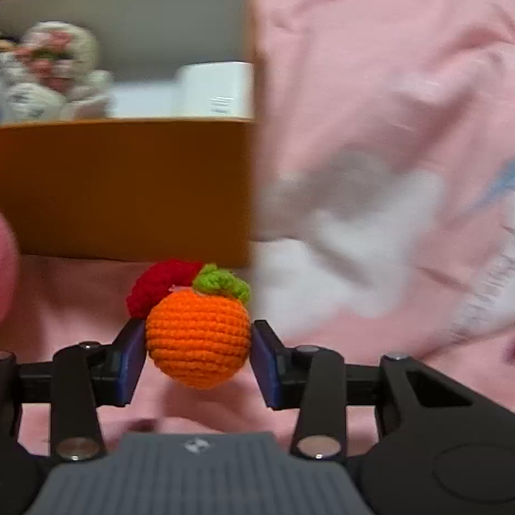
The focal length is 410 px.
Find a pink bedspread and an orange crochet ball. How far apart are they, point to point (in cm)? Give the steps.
Pink bedspread: at (452, 155), depth ≈ 18.8 cm
Orange crochet ball: at (195, 336), depth ≈ 13.1 cm
Gap across the image ≈ 15.6 cm
Depth gap = 18.8 - 13.1 = 5.7 cm
Straight-line distance = √(gap across the image² + depth gap²) = √(15.6² + 5.7²) = 16.6 cm
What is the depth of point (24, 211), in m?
0.23
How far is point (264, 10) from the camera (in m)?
0.38
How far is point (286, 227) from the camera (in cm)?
25.7
